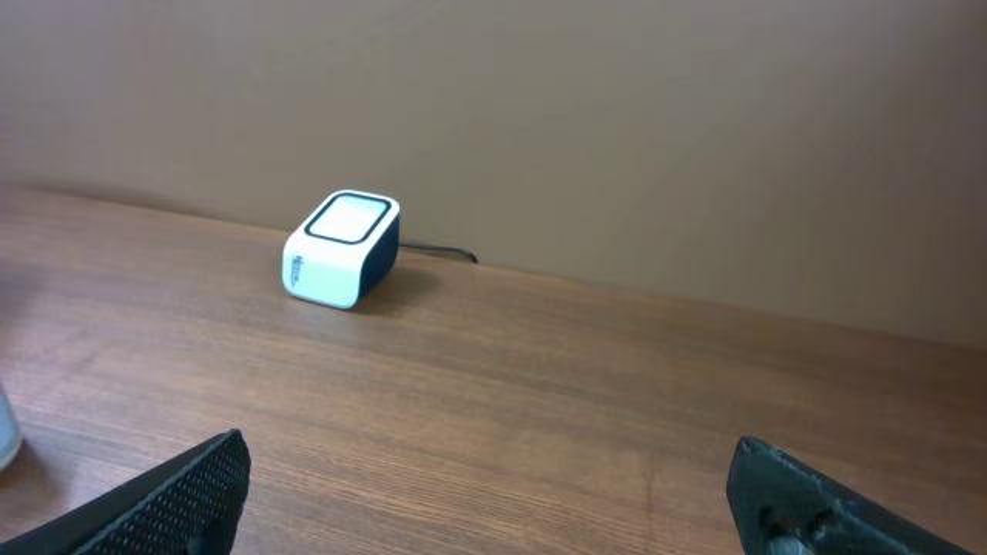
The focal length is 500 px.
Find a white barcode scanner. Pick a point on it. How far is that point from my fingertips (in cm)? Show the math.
Where the fingertips would meet: at (487, 459), depth ≈ 9.5 cm
White barcode scanner: at (341, 247), depth ≈ 49.6 cm
Forward = object depth − fingertip depth = 49.6 − 9.5 = 40.1 cm
Right of the fingertips ≈ -14.6 cm
Down from the fingertips ≈ -6.3 cm
Total distance = √(forward² + right² + down²) = √(40.1² + (-14.6)² + (-6.3)²) = 43.1 cm
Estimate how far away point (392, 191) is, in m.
0.64
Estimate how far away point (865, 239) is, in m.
0.55
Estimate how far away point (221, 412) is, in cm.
35.9
